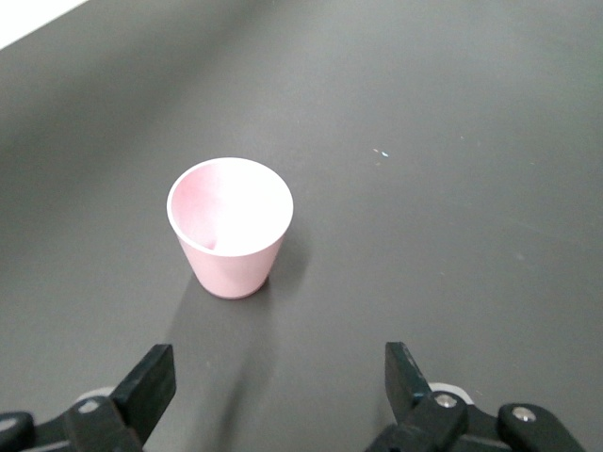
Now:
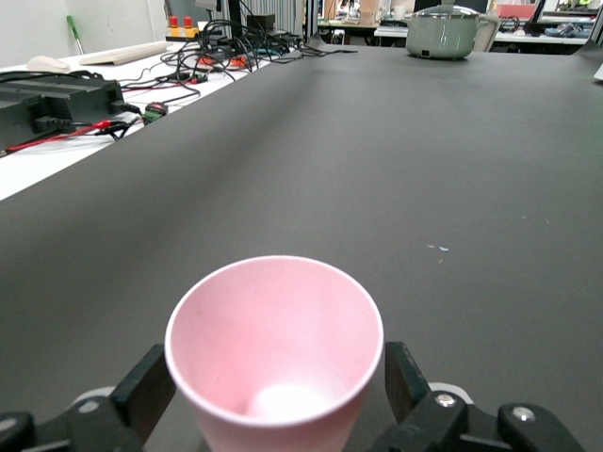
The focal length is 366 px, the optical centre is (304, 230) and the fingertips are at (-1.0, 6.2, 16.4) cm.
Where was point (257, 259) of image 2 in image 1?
[230, 155]
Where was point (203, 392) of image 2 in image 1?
[188, 234]
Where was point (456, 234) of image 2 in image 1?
[400, 143]
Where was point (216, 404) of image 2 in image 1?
[197, 241]
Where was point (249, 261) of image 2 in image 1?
[225, 156]
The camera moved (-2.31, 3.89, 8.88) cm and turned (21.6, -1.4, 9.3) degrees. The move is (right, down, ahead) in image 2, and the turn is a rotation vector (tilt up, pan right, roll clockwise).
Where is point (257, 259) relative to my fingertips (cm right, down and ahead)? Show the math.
Match in image 1: (230, 155)
Lens distortion: small
With the camera's turn undone = (230, 155) rotated by (-21.6, 1.4, -9.3) degrees = (239, 306)
Disparity in y = 306 - 259 = 47 px
Pixels from centre = 306 - 230 = 76 px
Depth = (focal length * move down - pixels from centre * move ahead) / disparity = (366 * 3.89 - 76 * 8.88) / 47 = (1423.74 - 674.88) / 47 = 748.86 / 47 = 15.9 cm
Right of the camera = (x - centre x) * depth / focal length = (257 - 304) * 15.9 / 366 = -2.0 cm
Down from the camera = (y - centre y) * depth / focal length = (259 - 230) * 15.9 / 366 = 1.3 cm
From the fingertips = (right, down, depth) - fingertips = (-2.0, 1.3, 15.9) - (-1.0, 6.2, 16.4) = (-1.0, -4.9, -0.5) cm
Between the fingers? no
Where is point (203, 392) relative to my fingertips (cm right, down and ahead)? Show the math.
Match in image 1: (188, 234)
Lens distortion: small
With the camera's turn undone = (188, 234) rotated by (-21.6, 1.4, -9.3) degrees = (202, 399)
Disparity in y = 399 - 392 = 7 px, too small to triangulate
Depth ~ 14.6 cm
Right of the camera = (x - centre x) * depth / focal length = (203 - 304) * 14.6 / 366 = -4.0 cm
Down from the camera = (y - centre y) * depth / focal length = (392 - 230) * 14.6 / 366 = 6.5 cm
From the fingertips = (right, down, depth) - fingertips = (-4.0, 6.5, 14.6) - (-1.0, 6.2, 16.4) = (-3.0, 0.3, -1.8) cm
Between the fingers? maybe
